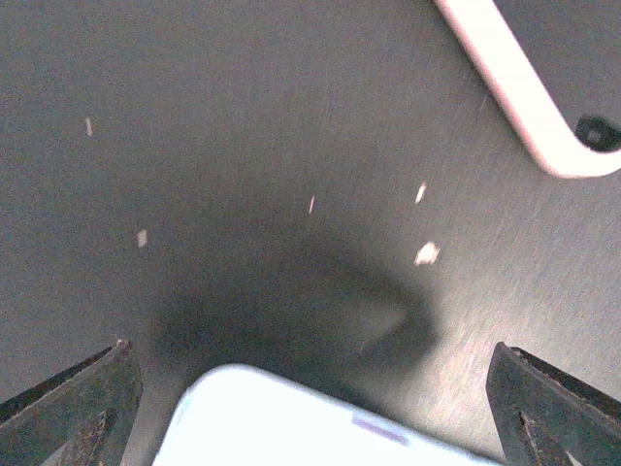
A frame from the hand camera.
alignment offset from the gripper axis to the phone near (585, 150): Right: 73 millimeters and up: 48 millimeters.
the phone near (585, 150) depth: 101 millimeters.
